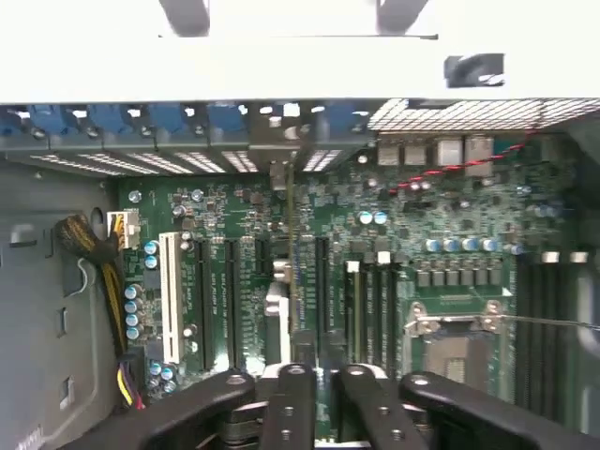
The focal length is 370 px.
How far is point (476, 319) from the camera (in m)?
0.26
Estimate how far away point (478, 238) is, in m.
0.26
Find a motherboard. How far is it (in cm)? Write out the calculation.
Position in the image: (378, 262)
Opposite edges: (126, 323), (516, 265)
Span in pixels = √((516 − 126)² + (323 − 265)²) = 394 px
Real span ≈ 27.3 cm
Depth = focal length × real span / span in pixels = 370 × 27.3 / 394 = 25.6 cm
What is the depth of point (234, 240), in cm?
25.0
